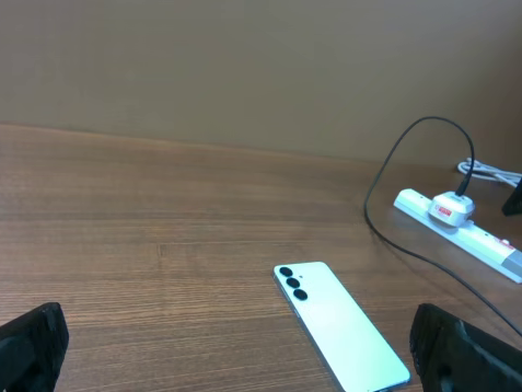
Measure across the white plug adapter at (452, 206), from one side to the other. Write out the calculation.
Physical size ~ 4.4 cm
Edge pixels: (444, 223), (457, 196)
Apparent size = sqrt((457 - 444)**2 + (223 - 196)**2) = 30 px
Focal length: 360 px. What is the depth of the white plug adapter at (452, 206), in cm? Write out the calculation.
Depth = focal length * physical size / apparent size = 360 * 4.4 / 30 = 52.8 cm
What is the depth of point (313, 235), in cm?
45.8
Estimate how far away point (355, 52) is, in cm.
62.2
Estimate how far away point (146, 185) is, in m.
0.473
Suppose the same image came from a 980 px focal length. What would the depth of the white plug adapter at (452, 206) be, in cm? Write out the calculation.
Depth = focal length * physical size / apparent size = 980 * 4.4 / 30 = 143.7 cm
